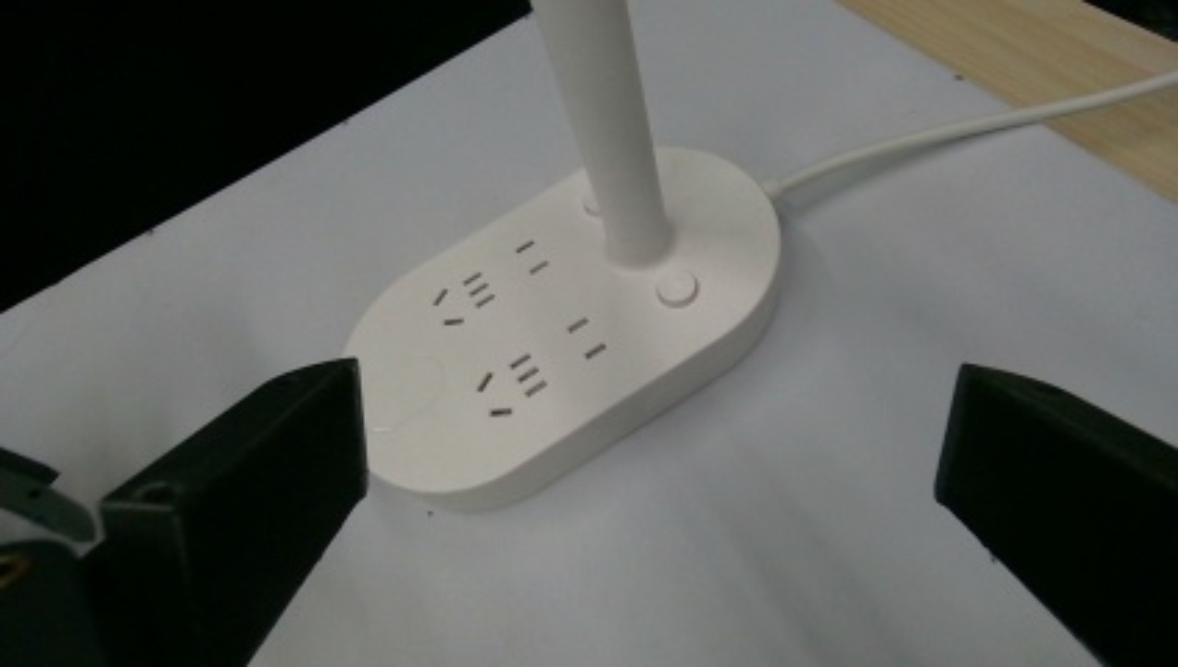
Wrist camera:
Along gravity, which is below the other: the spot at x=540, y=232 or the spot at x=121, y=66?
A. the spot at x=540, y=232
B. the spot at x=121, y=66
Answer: A
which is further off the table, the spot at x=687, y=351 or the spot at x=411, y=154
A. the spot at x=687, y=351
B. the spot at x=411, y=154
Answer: A
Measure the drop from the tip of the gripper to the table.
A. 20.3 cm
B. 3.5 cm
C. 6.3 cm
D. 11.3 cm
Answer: D
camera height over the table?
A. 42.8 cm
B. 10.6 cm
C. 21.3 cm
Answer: C
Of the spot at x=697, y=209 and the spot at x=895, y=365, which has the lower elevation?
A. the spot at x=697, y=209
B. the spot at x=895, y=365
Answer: B
